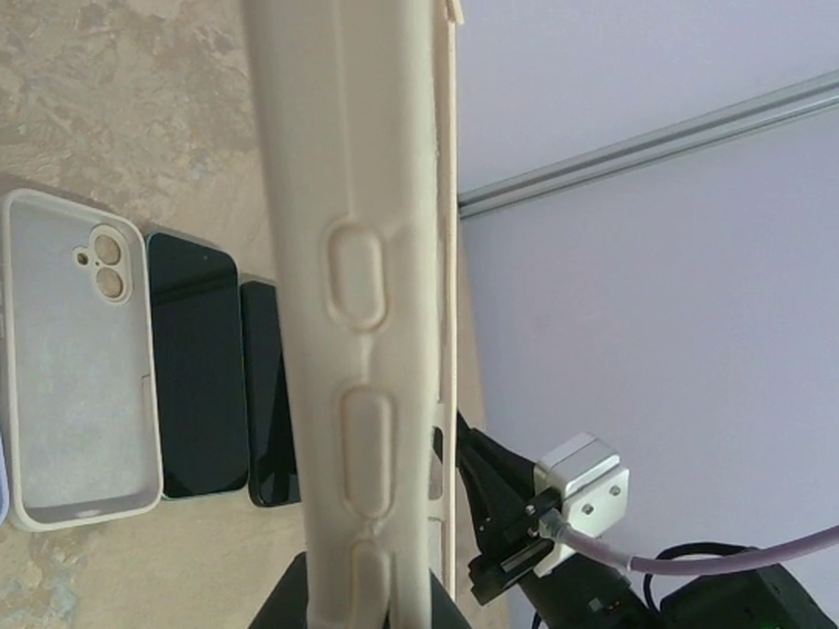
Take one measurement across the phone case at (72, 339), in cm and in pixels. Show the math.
Real size ~ 15.1 cm
Edges: (63, 199), (86, 523)
Apparent size = sqrt((86 - 63)**2 + (523 - 199)**2) = 325 px
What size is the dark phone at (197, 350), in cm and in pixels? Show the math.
Real size ~ 14.4 cm
Edges: (191, 242), (207, 492)
Apparent size = sqrt((207 - 191)**2 + (492 - 242)**2) = 251 px
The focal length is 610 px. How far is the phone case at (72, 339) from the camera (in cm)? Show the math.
Distance = focal length * real size / apparent size = 610 * 15.1 / 325 = 28.3 cm
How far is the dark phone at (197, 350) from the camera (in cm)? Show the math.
Distance = focal length * real size / apparent size = 610 * 14.4 / 251 = 35.0 cm
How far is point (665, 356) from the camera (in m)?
0.728
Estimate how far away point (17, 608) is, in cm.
24.4
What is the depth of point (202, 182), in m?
0.383
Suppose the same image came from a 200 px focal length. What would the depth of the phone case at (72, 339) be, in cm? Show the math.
Distance = focal length * real size / apparent size = 200 * 15.1 / 325 = 9.3 cm
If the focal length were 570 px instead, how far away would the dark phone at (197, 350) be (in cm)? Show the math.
Distance = focal length * real size / apparent size = 570 * 14.4 / 251 = 32.7 cm
